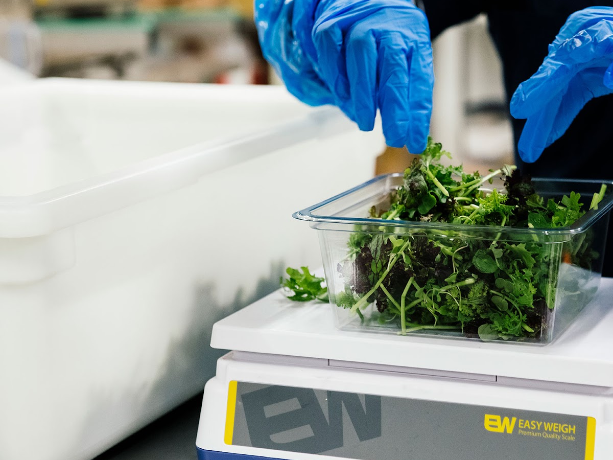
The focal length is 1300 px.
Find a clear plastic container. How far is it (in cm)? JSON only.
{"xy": [460, 267], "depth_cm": 84.8}
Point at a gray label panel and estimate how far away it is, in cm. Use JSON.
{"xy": [416, 431], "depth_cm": 83.7}
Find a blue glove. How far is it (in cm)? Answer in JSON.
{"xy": [603, 65], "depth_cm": 93.1}
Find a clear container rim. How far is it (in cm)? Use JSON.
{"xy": [449, 226], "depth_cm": 83.8}
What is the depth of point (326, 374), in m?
0.861
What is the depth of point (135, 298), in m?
0.908
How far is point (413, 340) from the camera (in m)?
0.853
